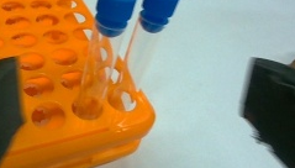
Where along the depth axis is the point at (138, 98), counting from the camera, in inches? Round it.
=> 7 in
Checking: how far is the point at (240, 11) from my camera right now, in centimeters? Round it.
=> 43 cm
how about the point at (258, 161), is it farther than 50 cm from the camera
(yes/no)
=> No
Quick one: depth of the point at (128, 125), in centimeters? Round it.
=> 16 cm
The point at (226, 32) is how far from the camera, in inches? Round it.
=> 14 in
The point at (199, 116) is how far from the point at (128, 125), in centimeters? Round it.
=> 10 cm
